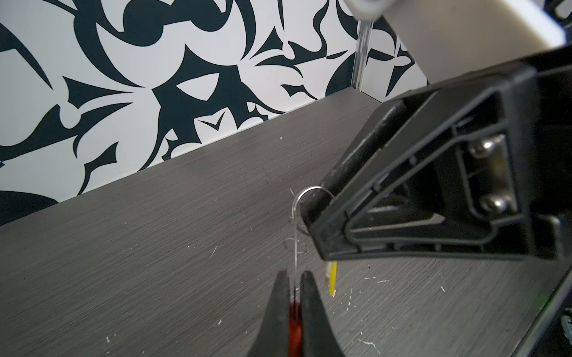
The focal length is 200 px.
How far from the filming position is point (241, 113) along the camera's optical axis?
673 mm

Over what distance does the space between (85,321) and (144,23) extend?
0.550 meters

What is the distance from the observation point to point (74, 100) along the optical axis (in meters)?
0.446

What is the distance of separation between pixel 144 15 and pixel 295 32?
391 millimetres

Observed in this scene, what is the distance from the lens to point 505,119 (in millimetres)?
67

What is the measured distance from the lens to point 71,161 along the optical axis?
503 mm

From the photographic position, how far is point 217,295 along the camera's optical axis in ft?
1.153

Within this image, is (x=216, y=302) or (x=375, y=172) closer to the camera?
(x=375, y=172)

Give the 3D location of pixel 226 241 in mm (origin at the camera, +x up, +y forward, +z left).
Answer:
(-138, 417, 140)

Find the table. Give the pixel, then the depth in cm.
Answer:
[155,247], 41.7 cm

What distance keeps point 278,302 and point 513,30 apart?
0.129m

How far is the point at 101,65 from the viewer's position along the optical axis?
0.439 metres

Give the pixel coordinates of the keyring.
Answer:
(296, 247)

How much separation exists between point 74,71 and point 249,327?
59.3 centimetres

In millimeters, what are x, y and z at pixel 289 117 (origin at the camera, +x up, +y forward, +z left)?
(178, 713, 15)

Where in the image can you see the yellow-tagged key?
(331, 278)

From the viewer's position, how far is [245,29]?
546 mm

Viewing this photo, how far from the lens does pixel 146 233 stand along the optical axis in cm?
43.9

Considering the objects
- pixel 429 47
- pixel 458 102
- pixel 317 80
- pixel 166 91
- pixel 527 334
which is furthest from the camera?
pixel 317 80

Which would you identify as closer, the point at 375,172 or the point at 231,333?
the point at 375,172
